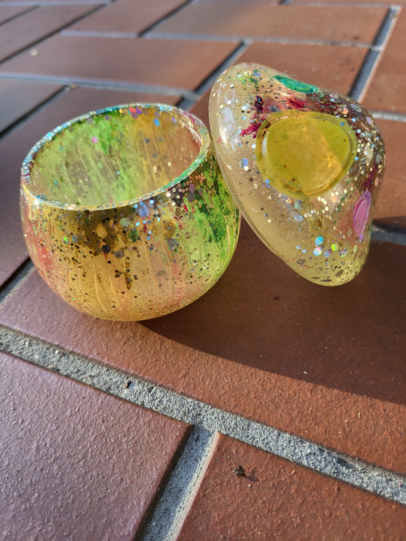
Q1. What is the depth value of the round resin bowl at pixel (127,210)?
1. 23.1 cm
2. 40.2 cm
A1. 1.

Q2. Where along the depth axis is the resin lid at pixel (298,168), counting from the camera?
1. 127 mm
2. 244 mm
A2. 2.

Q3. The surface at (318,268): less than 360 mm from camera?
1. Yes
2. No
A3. 1.

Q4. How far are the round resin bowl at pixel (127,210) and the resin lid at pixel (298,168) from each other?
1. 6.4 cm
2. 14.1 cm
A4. 1.

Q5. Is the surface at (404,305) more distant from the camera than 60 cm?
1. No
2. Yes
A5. 1.

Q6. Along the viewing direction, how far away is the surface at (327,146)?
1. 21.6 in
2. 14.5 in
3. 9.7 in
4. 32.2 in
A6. 3.

